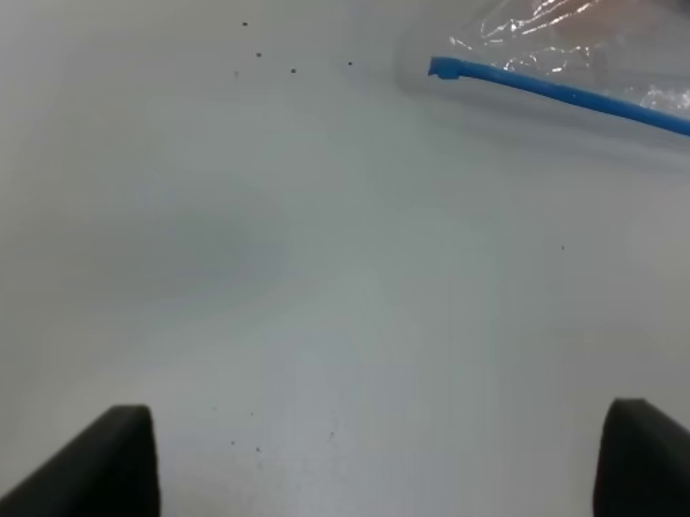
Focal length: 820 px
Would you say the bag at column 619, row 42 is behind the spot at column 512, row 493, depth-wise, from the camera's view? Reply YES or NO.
YES
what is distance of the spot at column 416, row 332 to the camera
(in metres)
0.378 metres
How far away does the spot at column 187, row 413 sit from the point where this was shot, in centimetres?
35.3 centimetres
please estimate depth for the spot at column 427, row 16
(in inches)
19.8 inches
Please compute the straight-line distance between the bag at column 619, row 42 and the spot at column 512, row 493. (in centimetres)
29.0 centimetres
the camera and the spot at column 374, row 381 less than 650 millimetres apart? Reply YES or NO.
YES
